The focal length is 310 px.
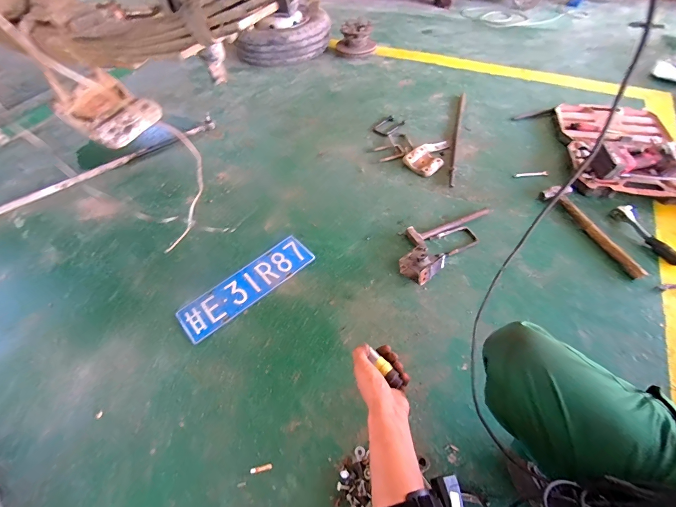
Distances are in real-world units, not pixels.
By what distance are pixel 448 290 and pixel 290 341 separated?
478mm

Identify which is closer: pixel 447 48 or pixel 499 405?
pixel 499 405

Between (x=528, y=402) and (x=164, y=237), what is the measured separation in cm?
112.1

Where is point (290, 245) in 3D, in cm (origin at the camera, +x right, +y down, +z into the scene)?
(-15.8, -2.8, 104.0)

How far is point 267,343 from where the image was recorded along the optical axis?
853 mm

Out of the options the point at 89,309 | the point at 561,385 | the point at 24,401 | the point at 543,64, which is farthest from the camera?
the point at 543,64

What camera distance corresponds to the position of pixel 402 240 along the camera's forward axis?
1.055m

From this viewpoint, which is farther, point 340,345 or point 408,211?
point 408,211

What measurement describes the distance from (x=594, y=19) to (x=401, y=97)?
147.9cm

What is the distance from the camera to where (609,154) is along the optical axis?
1049mm

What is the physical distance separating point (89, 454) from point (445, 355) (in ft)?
2.840

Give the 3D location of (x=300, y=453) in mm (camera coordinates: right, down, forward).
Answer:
(-84, 450, 699)

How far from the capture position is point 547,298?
89.2cm

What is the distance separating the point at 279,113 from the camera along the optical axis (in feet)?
4.744

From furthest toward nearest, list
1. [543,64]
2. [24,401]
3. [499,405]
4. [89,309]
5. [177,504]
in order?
[543,64] > [89,309] > [24,401] > [177,504] > [499,405]

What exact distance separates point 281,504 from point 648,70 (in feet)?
7.827

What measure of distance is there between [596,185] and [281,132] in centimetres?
124.6

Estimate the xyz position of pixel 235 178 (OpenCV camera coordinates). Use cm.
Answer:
(-41.7, -30.3, 126.4)

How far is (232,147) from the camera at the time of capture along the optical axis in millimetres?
1464

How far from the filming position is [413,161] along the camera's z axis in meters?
1.240

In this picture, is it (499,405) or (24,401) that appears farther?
(24,401)

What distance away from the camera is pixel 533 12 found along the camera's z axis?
1.956 m

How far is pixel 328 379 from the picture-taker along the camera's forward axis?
2.578ft
